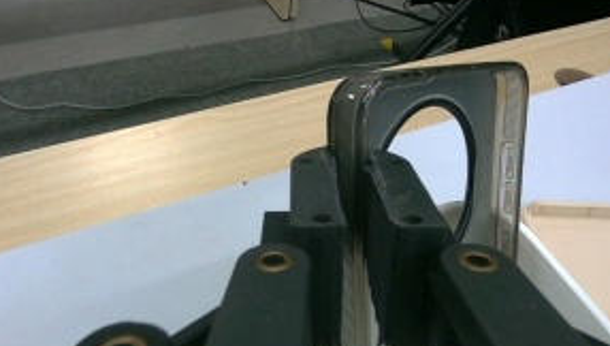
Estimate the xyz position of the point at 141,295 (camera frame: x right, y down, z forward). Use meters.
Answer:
(-0.080, 0.060, 0.231)

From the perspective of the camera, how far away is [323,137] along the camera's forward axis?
1.159 ft

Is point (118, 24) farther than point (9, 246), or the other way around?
point (118, 24)

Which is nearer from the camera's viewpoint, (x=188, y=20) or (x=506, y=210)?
(x=506, y=210)

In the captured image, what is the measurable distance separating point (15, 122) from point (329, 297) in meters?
1.434

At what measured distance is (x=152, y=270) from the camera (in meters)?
0.240

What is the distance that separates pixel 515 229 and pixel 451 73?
5.8cm

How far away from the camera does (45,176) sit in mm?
303

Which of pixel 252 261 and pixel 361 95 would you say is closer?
pixel 252 261

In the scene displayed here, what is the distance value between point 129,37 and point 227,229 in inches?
60.31

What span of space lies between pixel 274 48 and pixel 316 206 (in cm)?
160.0

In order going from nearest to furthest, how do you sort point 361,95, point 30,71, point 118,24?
point 361,95, point 30,71, point 118,24

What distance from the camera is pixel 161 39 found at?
1.601 m

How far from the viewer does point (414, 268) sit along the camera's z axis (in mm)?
78

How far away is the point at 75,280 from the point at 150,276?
3.7cm

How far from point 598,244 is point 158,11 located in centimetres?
174.8

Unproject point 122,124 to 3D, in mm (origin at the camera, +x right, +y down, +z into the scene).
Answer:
(-509, -135, 1291)

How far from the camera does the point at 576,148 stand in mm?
340

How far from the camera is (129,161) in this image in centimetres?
31.9

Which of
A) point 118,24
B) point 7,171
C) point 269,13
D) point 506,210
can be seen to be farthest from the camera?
point 269,13

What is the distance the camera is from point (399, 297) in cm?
7.9

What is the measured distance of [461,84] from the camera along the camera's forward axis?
12.0cm

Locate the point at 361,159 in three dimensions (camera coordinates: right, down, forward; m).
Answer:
(0.013, -0.003, 0.107)
